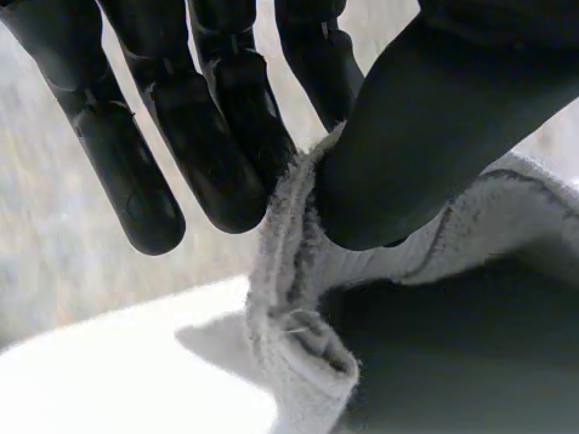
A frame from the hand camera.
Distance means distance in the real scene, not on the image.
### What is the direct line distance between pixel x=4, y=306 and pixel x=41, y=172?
Approximately 0.169 m.

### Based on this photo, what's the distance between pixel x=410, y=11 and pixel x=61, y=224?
Approximately 0.518 m.

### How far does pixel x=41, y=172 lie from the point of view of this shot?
Approximately 0.565 m.

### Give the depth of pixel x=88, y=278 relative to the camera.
Approximately 0.585 m.

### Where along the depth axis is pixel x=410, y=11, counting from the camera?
Approximately 0.630 m.

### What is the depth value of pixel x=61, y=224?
Approximately 0.574 m.

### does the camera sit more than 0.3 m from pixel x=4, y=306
Yes.

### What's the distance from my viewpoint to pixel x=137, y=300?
Approximately 0.597 m.

